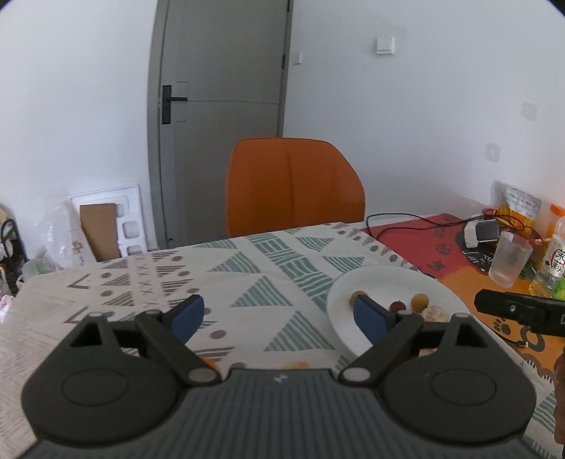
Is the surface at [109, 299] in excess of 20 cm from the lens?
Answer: Yep.
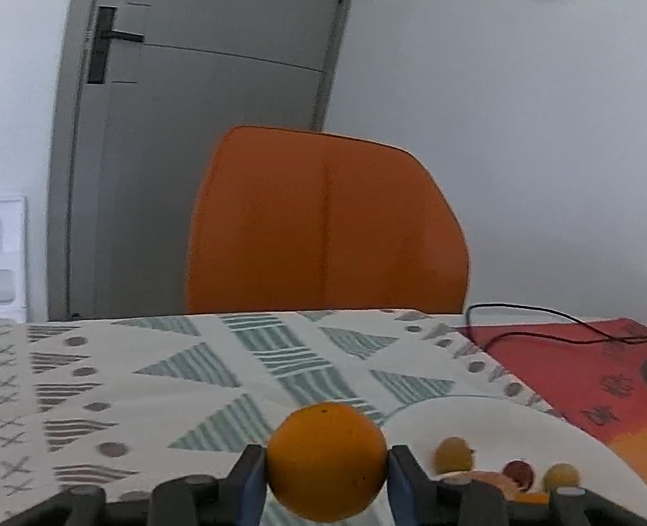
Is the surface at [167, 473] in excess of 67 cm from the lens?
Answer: Nope.
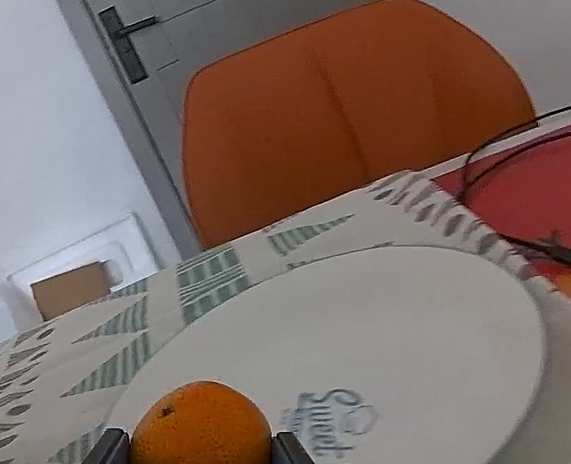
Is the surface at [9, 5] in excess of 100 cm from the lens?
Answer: Yep.
